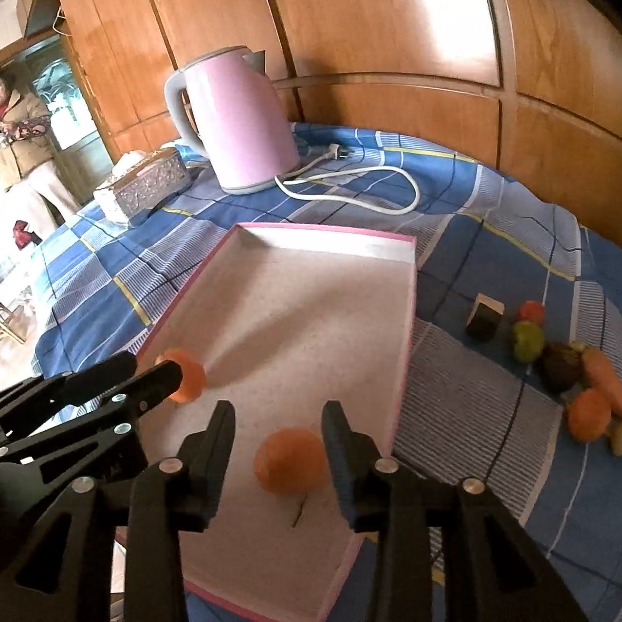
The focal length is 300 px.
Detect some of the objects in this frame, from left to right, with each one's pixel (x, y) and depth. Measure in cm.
- silver tissue box: [162, 173], 48.4 cm
- pink electric kettle: [244, 128], 36.0 cm
- white rectangular tray: [283, 321], 24.3 cm
- orange fruit: [291, 461], 14.6 cm
- green lime: [529, 341], 16.2 cm
- small red tomato: [533, 311], 17.6 cm

